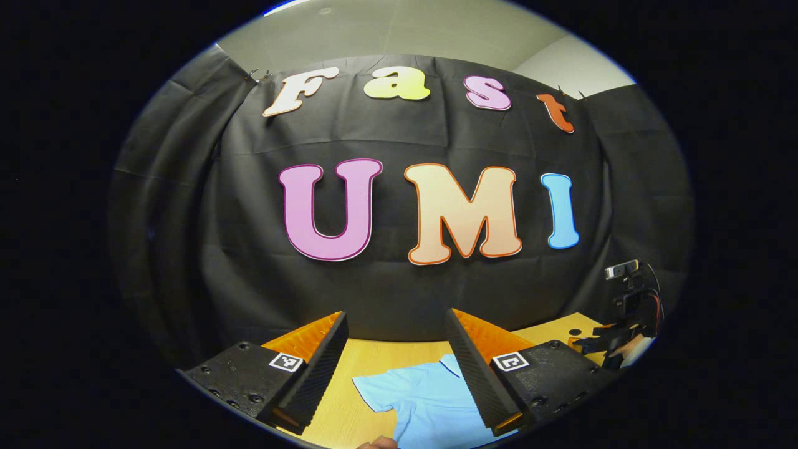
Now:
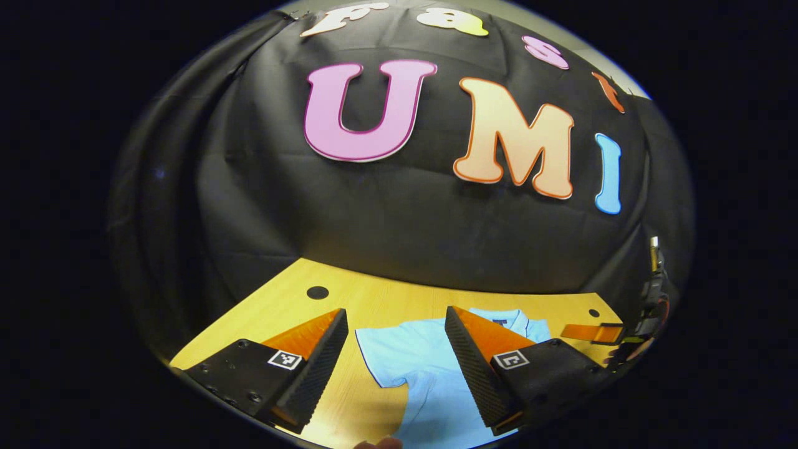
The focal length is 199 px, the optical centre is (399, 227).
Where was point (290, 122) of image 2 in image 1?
[273, 223]
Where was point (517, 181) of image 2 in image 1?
[465, 254]
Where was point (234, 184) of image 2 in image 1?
[235, 273]
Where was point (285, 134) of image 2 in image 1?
[271, 236]
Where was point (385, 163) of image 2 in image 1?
[356, 259]
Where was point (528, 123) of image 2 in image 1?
[469, 197]
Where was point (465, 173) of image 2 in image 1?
[419, 260]
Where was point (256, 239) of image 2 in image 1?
[263, 318]
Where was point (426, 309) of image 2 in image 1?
[408, 361]
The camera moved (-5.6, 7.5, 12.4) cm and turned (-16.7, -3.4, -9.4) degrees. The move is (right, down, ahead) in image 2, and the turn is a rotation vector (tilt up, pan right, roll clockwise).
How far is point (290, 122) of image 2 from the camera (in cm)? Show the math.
In image 1: (273, 223)
Lens distortion: too large to triangulate
Depth ≈ 37.4 cm
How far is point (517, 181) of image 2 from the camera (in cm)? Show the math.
In image 1: (465, 254)
Lens distortion: too large to triangulate
Depth ≈ 36.4 cm
